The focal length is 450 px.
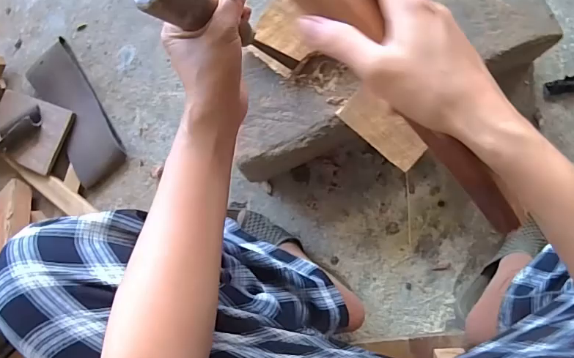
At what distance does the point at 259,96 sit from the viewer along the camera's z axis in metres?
0.550

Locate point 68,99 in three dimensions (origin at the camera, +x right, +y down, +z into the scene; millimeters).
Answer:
(-389, -159, 736)

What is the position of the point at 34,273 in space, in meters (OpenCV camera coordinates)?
(-0.198, 0.063, 0.305)

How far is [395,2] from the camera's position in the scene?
0.250 m

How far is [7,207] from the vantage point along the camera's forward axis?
2.272 feet

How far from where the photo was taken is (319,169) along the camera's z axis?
671 millimetres

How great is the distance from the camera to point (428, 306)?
632mm

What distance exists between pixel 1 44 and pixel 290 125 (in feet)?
2.354

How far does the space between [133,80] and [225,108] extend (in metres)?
0.472

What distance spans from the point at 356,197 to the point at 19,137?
619 millimetres

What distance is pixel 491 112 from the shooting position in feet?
0.747

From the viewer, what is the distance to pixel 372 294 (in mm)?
645

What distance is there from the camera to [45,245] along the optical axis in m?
0.326

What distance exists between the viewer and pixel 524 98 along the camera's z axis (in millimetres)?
626

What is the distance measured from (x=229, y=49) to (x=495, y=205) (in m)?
0.224

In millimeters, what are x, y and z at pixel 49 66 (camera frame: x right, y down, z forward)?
(-435, -228, 736)
